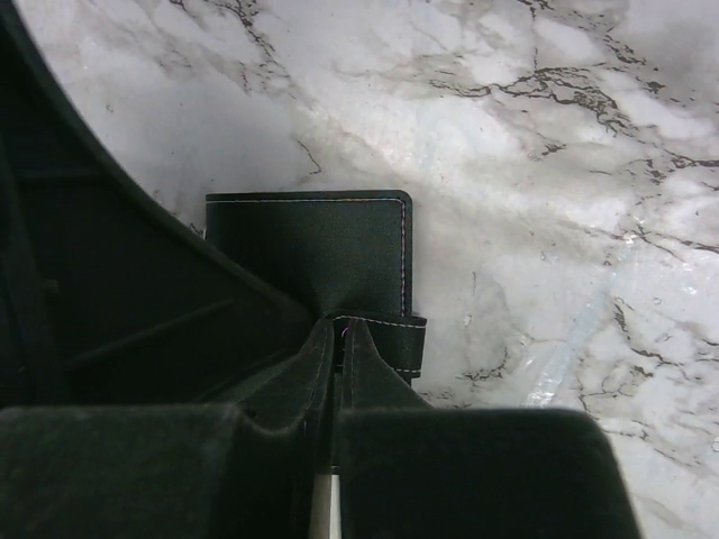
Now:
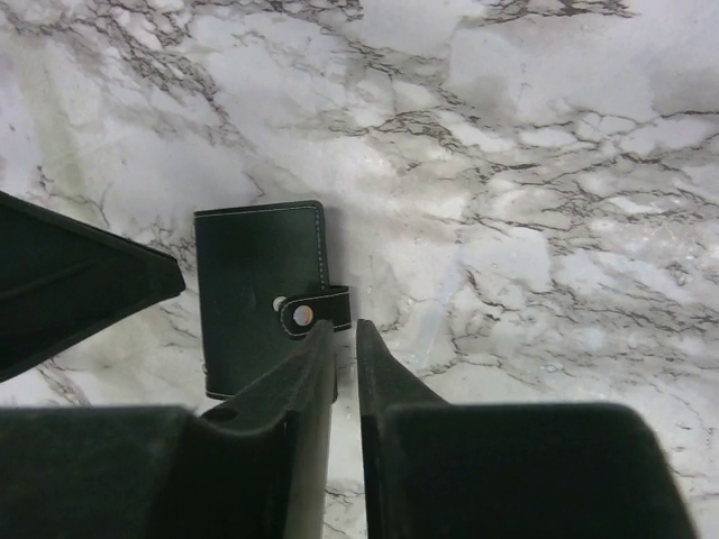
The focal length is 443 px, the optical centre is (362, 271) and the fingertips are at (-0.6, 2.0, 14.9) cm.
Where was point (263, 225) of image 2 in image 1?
[318, 220]
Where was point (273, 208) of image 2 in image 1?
[336, 197]
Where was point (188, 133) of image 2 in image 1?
[209, 71]
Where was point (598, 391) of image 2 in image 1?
out of view
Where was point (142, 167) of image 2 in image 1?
[136, 117]
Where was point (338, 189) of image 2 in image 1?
[435, 173]
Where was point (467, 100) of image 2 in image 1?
[649, 58]
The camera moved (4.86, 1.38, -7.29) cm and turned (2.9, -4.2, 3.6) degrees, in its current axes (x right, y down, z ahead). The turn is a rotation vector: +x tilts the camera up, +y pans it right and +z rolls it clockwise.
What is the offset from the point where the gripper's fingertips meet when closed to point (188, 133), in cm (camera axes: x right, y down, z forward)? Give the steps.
Match in image 1: (209, 71)
Lens distortion: small
With the camera's turn undone = (209, 71) rotated by (-2.9, 4.2, -3.6) degrees = (236, 110)
Shift in x = 236 - 188 = 48 px
Pixels from centre = 236 - 362 = -126 px
Depth = (focal length × move right - pixels from centre × move ahead) / shift = (443 × 4.86 - (-126) × (-7.29)) / 48 = (2152.98 - 918.54) / 48 = 1234.44 / 48 = 25.7 cm
Right of the camera ≈ -10.2 cm
Down from the camera ≈ -8.1 cm
From the fingertips = (right, down, depth) - fingertips = (-10.2, -8.1, 25.7) - (-0.6, 2.0, 14.9) = (-9.6, -10.1, 10.8) cm
Would the fingertips close on that exact spot? no
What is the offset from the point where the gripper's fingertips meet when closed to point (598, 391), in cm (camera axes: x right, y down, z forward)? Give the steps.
Match in image 1: out of view, so can't triangulate
Depth by eye ≈ 21.0 cm
Right of the camera = (x - centre x) × depth / focal length = (598 - 362) × 21.0 / 443 = 11.2 cm
Down from the camera = (y - centre y) × depth / focal length = (391 - 271) × 21.0 / 443 = 5.7 cm
From the fingertips = (right, down, depth) - fingertips = (11.2, 5.7, 21.0) - (-0.6, 2.0, 14.9) = (11.8, 3.7, 6.1) cm
Would the fingertips close on that exact spot? no
